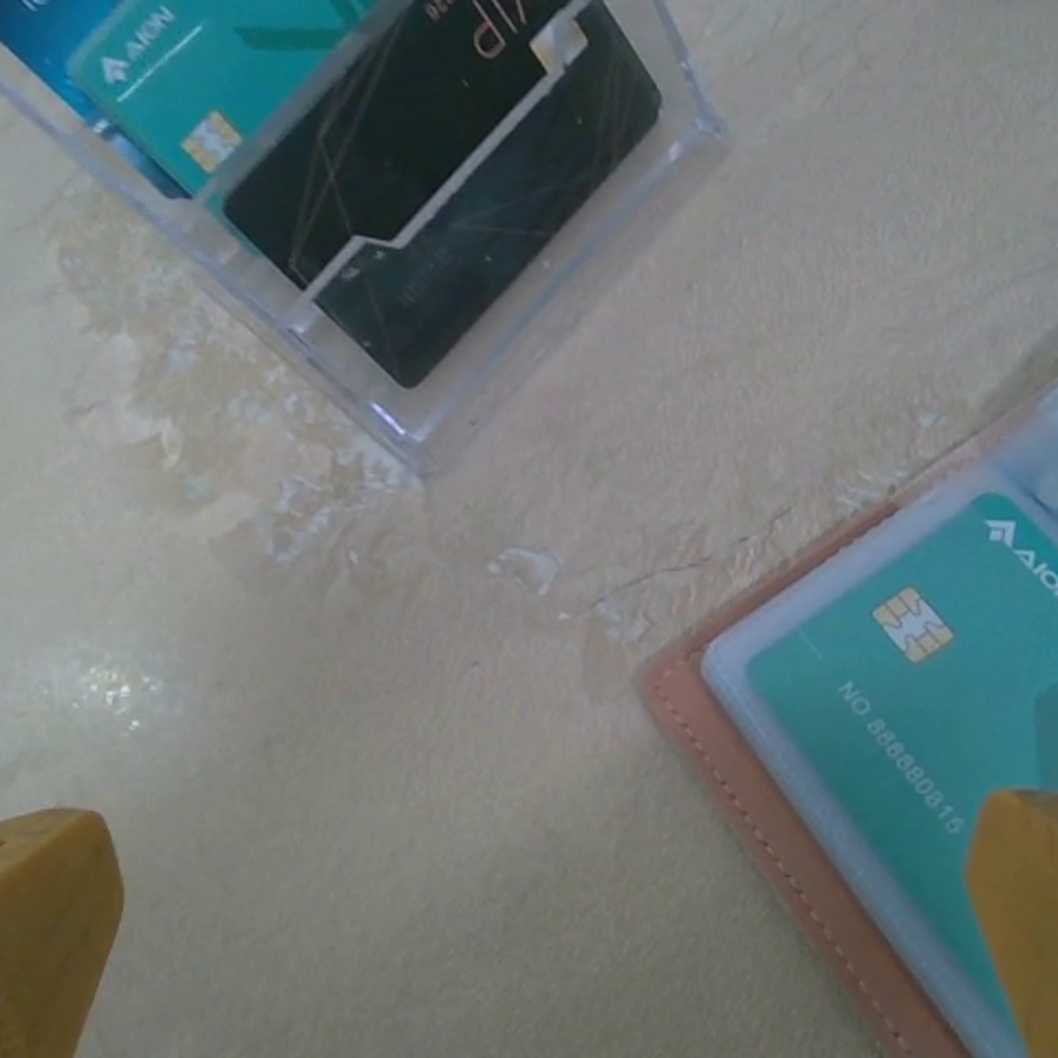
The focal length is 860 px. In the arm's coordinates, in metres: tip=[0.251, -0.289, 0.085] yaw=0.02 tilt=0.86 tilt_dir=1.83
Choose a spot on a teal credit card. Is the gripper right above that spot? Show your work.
Teal credit card: at (957, 684)
Spot straight below the gripper: (635, 847)
Gap right in the image ≈ 0.056 m
Gap up in the image ≈ 0.025 m
Image right, in the arm's axes = (cos(yaw), sin(yaw)) = (cos(0.02), sin(0.02)) = (1.000, 0.020)
Image up, in the arm's axes = (-sin(yaw), cos(yaw)) = (-0.020, 1.000)
Move = gap right × image right + gap up × image up = 0.056 × (1.000, 0.020) + 0.025 × (-0.020, 1.000) = (0.056, 0.026) m
Goal = tip + move = (0.251, -0.289) + (0.056, 0.026) = (0.307, -0.263) m
Length of the move = √(0.056² + 0.026²) = 0.062 m
Lined up (within 0.02 m)? 0.062 ≥ 0.02, so no
